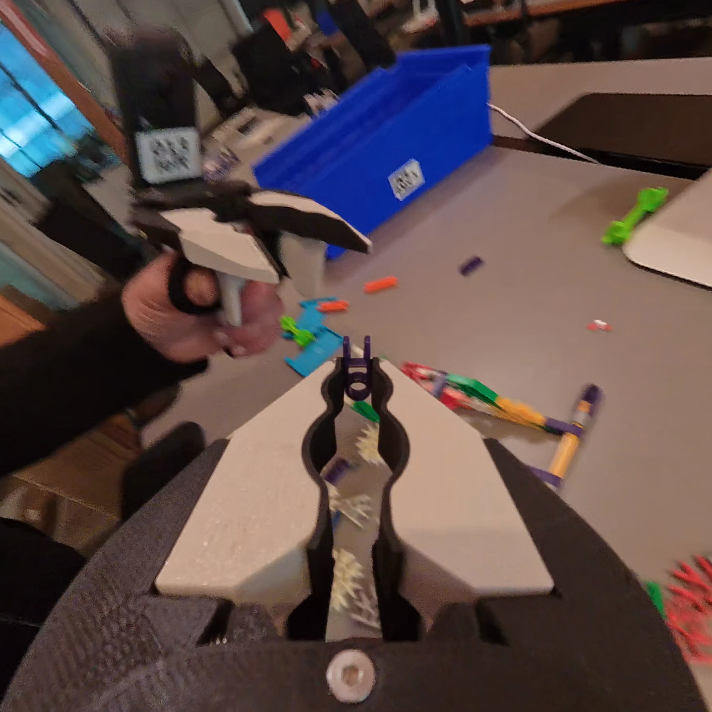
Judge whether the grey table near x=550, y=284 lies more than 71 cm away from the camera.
nope
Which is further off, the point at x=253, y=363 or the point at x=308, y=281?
the point at x=253, y=363
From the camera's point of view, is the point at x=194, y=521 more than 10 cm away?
nope
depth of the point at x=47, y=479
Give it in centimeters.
about 66.4 cm
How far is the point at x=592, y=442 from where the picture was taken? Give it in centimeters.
about 24.8 cm
